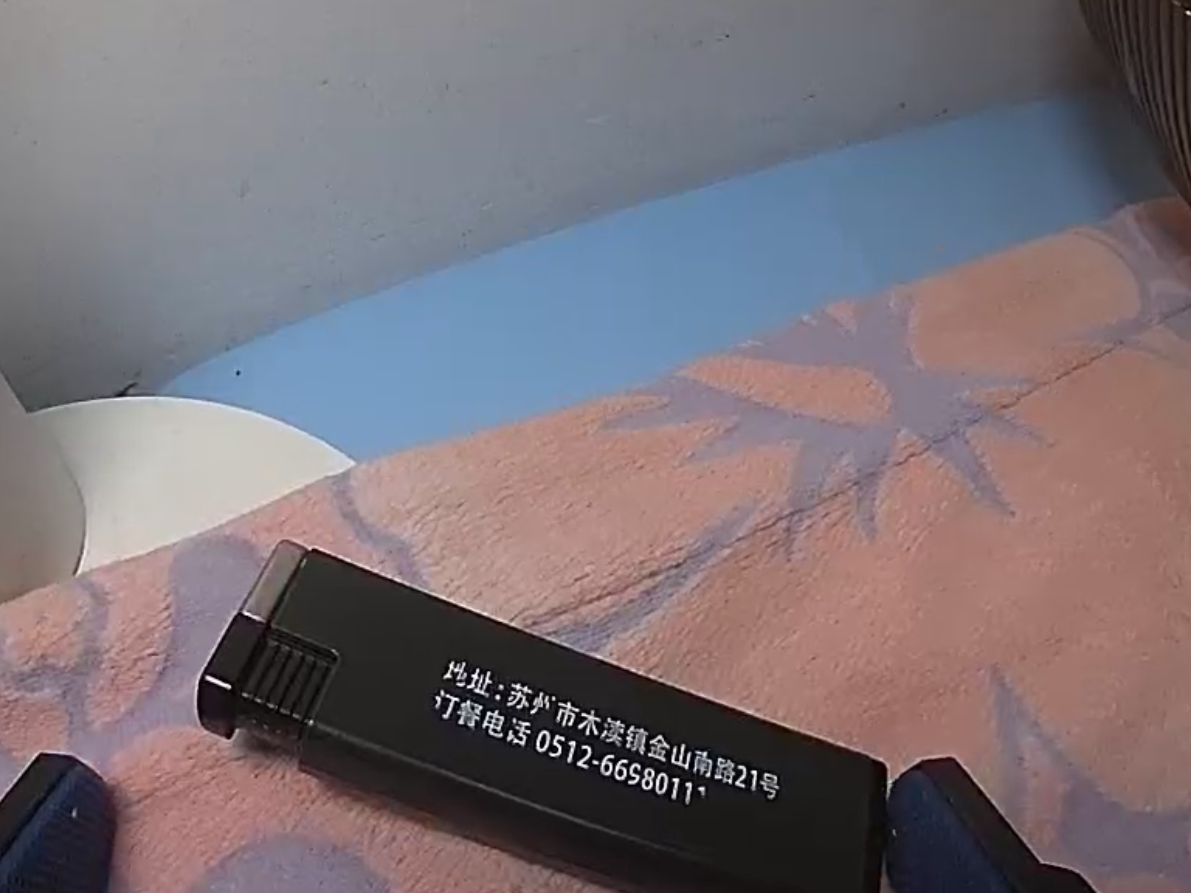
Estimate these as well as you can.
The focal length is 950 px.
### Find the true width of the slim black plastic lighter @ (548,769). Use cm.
2.2

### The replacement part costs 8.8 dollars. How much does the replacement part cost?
8.8 dollars

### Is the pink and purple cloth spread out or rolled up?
The cloth is spread out.

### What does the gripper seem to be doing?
It seems to be getting ready to pick up a lighter, or to have just put it down.

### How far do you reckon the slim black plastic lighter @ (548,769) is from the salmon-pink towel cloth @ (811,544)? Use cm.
5.0

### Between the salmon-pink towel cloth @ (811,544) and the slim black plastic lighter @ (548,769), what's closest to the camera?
slim black plastic lighter

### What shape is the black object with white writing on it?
It is a long, slim, roughly rectangular block.

